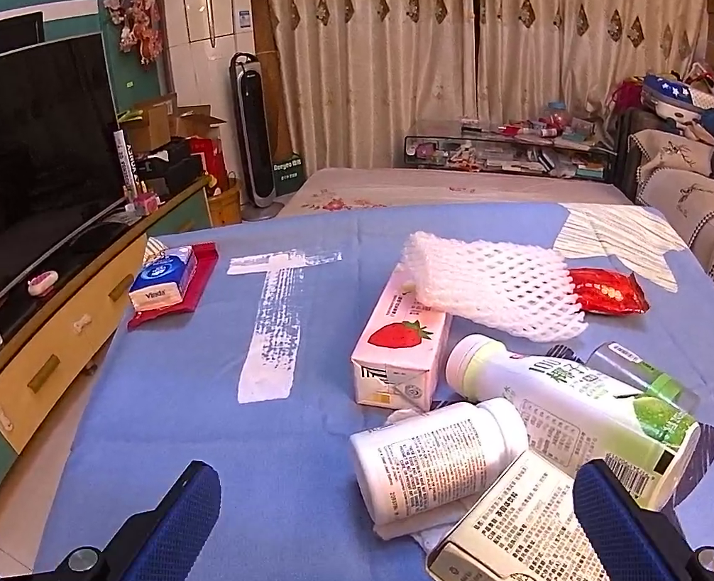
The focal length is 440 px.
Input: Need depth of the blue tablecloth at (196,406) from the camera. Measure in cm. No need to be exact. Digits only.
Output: 29
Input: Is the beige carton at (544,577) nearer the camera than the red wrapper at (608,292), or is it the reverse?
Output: beige carton
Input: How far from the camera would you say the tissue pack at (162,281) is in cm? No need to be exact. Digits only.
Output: 38
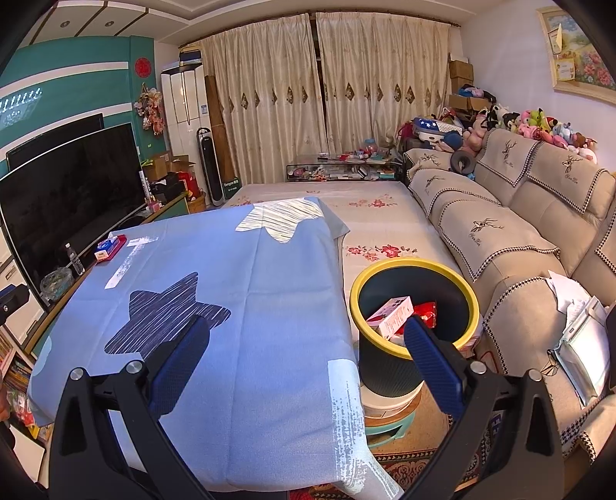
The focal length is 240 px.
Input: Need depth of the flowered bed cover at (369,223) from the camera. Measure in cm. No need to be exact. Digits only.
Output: 160
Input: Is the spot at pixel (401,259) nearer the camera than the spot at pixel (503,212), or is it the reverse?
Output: spot at pixel (401,259)
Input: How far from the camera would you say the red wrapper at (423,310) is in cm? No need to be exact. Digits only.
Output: 44
